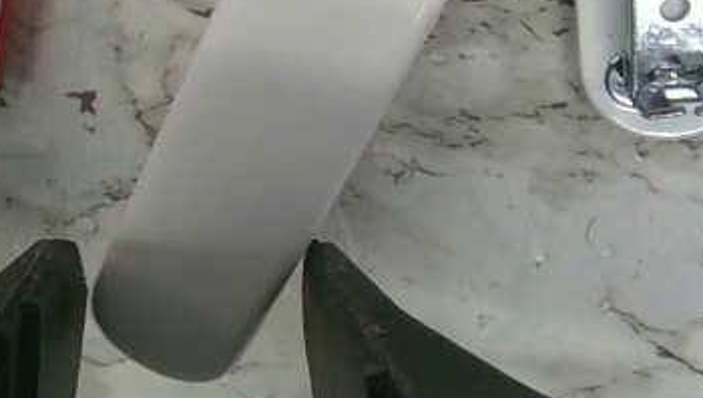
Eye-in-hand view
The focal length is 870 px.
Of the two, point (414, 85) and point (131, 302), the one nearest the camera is point (131, 302).
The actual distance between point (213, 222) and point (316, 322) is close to 2.1 centimetres.
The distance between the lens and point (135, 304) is 13.6 centimetres.
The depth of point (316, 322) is 13.0 centimetres.
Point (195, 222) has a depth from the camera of 13.0 centimetres.
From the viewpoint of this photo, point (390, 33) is 11.7 centimetres away.
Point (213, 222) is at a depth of 12.9 centimetres.
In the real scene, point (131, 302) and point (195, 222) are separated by 1.8 centimetres, point to point.
